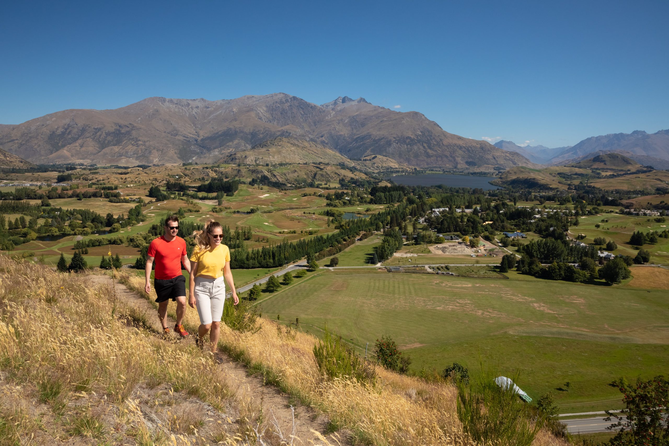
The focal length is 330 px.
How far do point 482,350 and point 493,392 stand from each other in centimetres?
4524

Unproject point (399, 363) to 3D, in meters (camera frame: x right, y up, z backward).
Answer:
(6.36, -13.63, -32.22)

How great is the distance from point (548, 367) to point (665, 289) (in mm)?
55220

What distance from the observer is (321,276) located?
256ft

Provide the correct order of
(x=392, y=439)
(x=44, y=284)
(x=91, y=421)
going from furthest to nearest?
(x=44, y=284) > (x=392, y=439) > (x=91, y=421)

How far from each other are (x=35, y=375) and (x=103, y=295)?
5428 mm

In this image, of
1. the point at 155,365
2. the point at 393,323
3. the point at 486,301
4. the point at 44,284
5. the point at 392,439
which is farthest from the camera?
the point at 486,301

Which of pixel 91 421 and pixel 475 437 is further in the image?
pixel 475 437

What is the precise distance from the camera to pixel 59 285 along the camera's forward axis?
9.12m

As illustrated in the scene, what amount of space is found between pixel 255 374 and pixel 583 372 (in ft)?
150

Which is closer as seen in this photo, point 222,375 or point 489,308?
point 222,375

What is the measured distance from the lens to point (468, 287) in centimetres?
6981

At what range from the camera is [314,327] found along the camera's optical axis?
46844mm

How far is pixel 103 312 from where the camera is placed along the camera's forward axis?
714 centimetres

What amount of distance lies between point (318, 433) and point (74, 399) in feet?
10.1

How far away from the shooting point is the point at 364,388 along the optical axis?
5.75m

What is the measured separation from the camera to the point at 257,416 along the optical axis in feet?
14.4

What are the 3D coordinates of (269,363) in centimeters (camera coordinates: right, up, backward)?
(-123, -269, -633)

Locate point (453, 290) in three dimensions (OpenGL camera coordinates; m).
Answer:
(24.45, -13.76, -68.00)

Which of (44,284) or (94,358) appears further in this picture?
(44,284)

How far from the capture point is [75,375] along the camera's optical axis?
4371 mm

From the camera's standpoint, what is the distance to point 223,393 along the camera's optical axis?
4777 mm

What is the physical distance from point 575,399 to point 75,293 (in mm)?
41117
